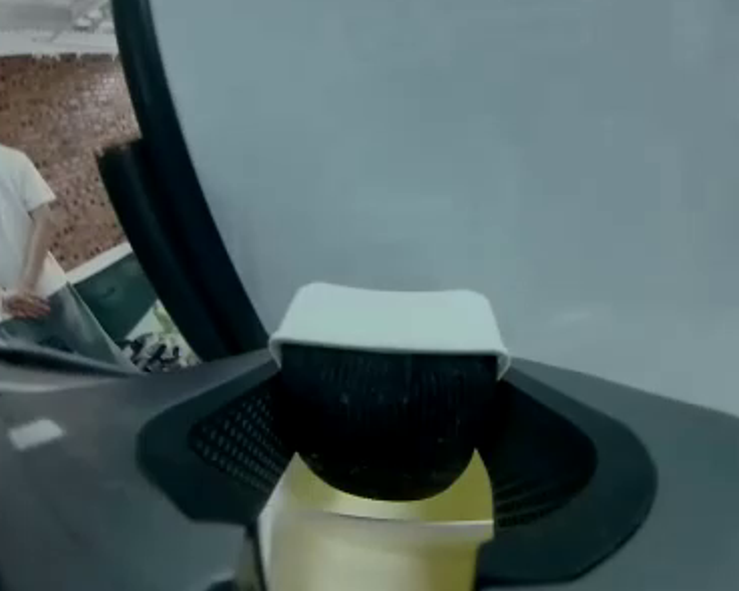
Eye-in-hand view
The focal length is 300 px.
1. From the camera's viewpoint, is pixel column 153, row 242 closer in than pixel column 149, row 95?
No
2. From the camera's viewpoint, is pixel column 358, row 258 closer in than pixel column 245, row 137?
No
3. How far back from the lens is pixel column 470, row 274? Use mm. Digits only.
102
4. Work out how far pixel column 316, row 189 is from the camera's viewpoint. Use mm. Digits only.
89
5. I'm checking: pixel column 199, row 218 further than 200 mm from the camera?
No
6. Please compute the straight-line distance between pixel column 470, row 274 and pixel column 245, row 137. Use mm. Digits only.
86
